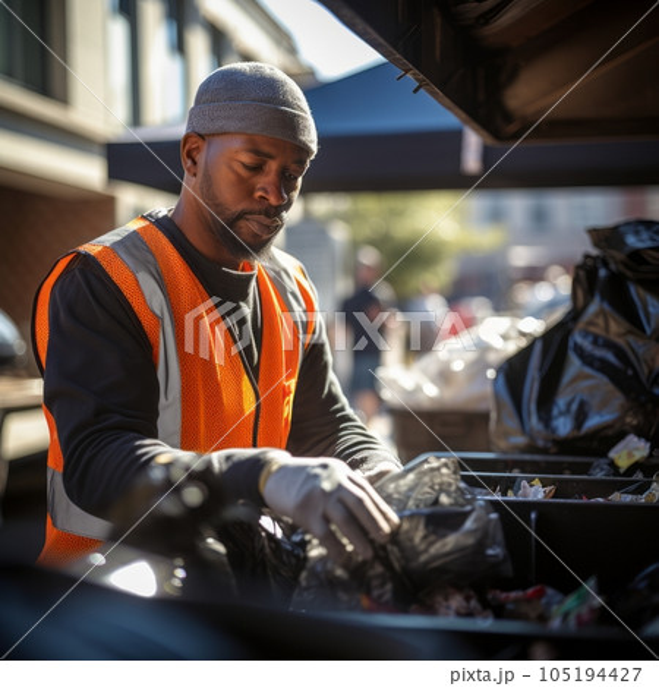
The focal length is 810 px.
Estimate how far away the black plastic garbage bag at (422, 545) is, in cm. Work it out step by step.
Edge pixels: (293, 602), (498, 515)
Actual size ≈ 33.9 cm
Size in pixels = √((498 − 293)² + (602 − 515)²) = 223 px
Distance from the camera = focal length × actual size ÷ size in pixels = 810 × 33.9 ÷ 223 = 123.1 cm
